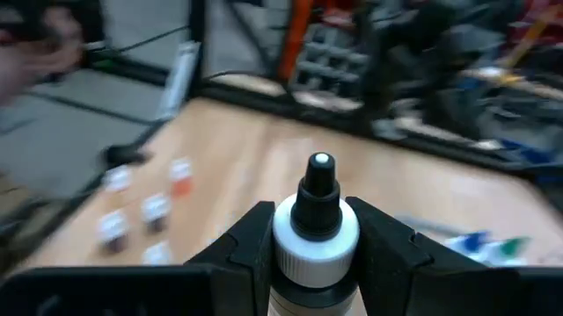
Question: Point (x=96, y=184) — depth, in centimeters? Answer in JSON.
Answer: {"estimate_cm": 34.9}

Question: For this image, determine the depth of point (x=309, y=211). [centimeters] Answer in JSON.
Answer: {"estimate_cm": 7.9}

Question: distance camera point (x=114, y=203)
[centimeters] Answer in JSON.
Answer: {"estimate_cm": 33.1}

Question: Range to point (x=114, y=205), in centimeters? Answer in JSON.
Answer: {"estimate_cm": 32.9}

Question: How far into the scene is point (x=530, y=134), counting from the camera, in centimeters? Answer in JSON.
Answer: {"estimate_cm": 300.2}

